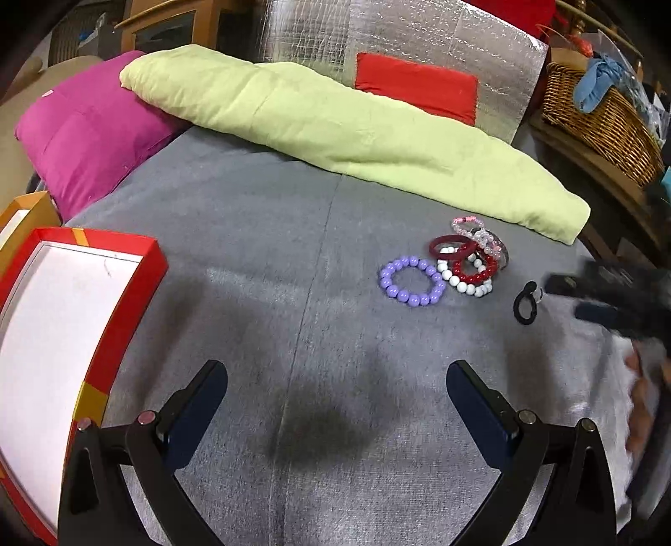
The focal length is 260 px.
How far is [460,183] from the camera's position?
325mm

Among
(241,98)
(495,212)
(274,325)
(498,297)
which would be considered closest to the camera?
(274,325)

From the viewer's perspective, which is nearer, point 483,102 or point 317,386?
point 317,386

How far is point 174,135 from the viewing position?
0.314 m

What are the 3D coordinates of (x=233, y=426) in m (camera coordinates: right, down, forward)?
(-0.056, 0.076, 0.119)

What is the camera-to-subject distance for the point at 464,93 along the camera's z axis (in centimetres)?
56.4

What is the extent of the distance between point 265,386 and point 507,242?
0.345 meters

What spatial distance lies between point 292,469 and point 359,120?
14.12 inches

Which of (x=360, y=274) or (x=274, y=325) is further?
(x=360, y=274)

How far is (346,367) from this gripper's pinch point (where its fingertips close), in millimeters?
30

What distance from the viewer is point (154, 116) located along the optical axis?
26.4 cm

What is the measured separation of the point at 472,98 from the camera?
57.7cm

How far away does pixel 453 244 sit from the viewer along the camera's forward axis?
0.260 m

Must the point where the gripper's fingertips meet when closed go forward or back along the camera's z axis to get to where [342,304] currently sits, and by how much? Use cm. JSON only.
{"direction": "forward", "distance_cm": 5.6}

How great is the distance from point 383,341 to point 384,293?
44mm

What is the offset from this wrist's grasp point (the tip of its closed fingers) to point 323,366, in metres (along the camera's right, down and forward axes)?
(-0.007, 0.013, 0.023)

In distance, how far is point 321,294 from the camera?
19.0cm

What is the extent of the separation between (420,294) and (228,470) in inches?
7.08

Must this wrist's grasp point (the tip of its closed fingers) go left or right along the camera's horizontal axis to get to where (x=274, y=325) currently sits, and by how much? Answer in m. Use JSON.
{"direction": "left", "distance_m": 0.040}

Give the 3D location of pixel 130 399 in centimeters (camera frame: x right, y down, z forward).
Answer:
(-12.6, 6.8, 11.0)

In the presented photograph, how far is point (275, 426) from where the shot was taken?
12.5cm

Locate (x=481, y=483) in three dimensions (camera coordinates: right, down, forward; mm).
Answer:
(93, 124, 108)

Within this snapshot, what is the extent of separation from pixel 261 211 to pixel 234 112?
16.3cm

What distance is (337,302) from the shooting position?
7.40 inches

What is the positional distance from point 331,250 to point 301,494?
18.4 cm

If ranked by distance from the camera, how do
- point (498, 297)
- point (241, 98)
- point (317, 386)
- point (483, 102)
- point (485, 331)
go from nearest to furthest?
point (317, 386)
point (485, 331)
point (498, 297)
point (241, 98)
point (483, 102)

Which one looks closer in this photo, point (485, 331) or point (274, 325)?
point (274, 325)
